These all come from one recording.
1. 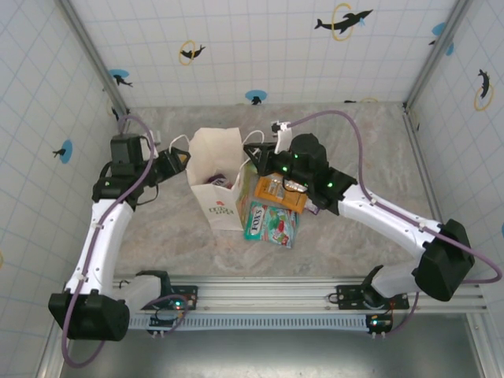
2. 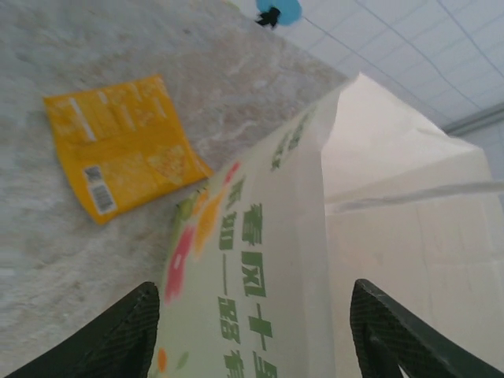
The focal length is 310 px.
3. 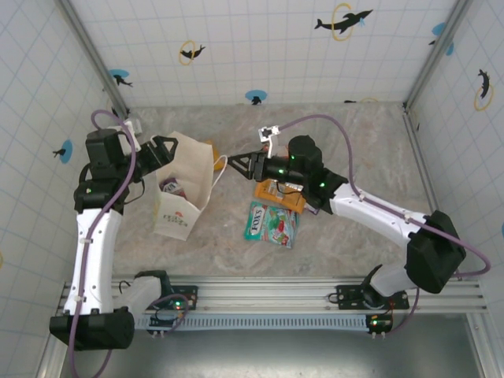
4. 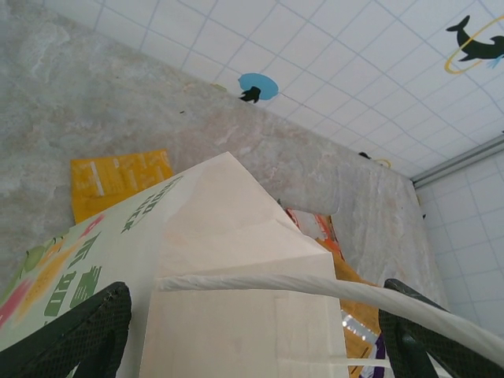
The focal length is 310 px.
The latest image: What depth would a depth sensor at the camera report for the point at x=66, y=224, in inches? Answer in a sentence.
The range from the camera to the point at x=66, y=224 is 14.1 in.
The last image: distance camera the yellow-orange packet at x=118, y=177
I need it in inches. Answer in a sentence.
The yellow-orange packet at x=118, y=177 appears at a camera distance of 15.4 in.
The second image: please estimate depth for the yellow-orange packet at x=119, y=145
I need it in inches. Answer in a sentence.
The camera sees the yellow-orange packet at x=119, y=145 at a depth of 12.5 in.
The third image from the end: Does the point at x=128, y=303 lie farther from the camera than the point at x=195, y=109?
No
